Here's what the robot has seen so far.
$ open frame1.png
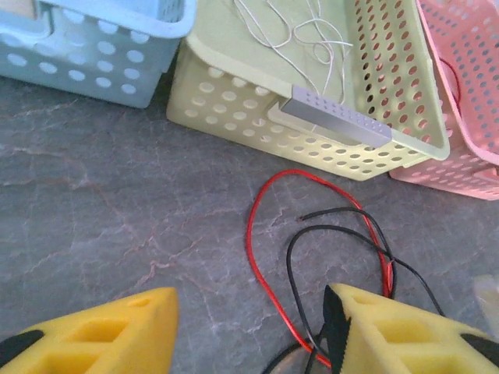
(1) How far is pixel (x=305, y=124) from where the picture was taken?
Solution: Close to 20.4 cm.
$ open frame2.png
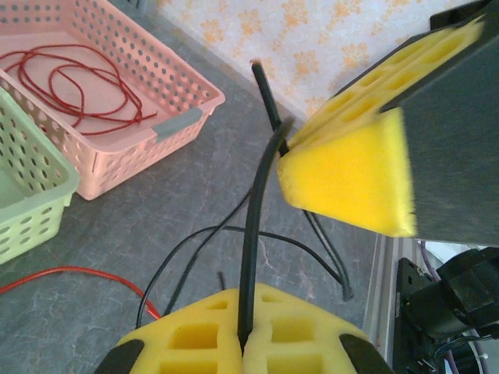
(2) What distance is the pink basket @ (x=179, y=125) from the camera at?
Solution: Roughly 32.1 cm from the viewpoint.
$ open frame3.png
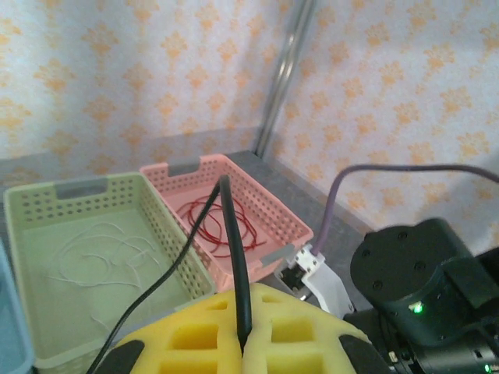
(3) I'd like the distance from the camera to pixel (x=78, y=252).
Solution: It's about 49.0 cm away.
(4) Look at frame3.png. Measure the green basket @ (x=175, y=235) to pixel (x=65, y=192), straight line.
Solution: About 20.0 cm, straight-line.
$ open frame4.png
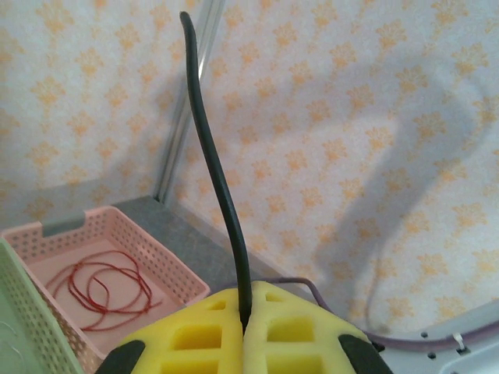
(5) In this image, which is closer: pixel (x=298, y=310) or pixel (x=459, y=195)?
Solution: It looks like pixel (x=298, y=310) is nearer.
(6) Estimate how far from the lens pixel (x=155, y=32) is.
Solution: Roughly 65.9 cm.
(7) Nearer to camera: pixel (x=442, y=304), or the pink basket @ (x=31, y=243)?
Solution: The pink basket @ (x=31, y=243) is nearer.
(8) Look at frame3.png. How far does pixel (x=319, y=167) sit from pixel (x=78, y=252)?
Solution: Straight line: 62.7 cm.
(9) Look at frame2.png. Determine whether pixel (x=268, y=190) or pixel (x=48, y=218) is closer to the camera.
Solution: Pixel (x=48, y=218) is in front.
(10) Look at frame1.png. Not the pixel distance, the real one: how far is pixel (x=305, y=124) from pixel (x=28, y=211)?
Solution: About 17.2 cm.
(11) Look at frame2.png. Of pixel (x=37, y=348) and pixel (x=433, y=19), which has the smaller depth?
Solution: It's pixel (x=433, y=19).
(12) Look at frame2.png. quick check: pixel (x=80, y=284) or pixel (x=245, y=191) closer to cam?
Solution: Pixel (x=80, y=284), it seems.
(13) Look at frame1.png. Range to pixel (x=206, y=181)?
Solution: I'd say 22.2 cm.
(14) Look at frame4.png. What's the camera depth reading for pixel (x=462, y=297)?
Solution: Roughly 60.9 cm.
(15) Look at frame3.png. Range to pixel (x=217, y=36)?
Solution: Approximately 65.9 cm.
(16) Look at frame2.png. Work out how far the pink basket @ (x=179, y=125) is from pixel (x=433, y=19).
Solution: Close to 24.6 cm.
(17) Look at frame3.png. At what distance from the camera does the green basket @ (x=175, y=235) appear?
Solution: About 48.4 cm from the camera.
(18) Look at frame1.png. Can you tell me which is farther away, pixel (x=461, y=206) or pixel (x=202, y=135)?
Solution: Pixel (x=461, y=206), I'd say.
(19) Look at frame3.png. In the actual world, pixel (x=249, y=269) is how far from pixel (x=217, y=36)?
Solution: Around 49.8 cm, point to point.
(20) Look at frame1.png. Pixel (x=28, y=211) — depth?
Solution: Roughly 16.6 cm from the viewpoint.
